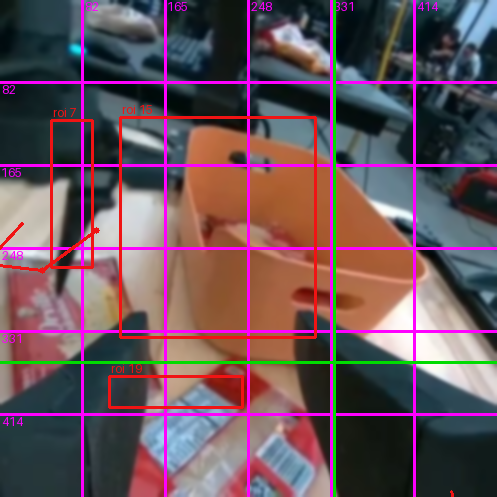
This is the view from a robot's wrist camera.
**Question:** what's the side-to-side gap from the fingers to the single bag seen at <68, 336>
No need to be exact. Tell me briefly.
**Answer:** Roughly 10cm left.

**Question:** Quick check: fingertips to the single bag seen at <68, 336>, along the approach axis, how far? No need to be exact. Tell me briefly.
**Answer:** Around 22cm forward.

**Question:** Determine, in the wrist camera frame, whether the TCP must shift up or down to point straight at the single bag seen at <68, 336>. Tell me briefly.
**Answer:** Shift down, then it points at the single bag seen at <68, 336>.

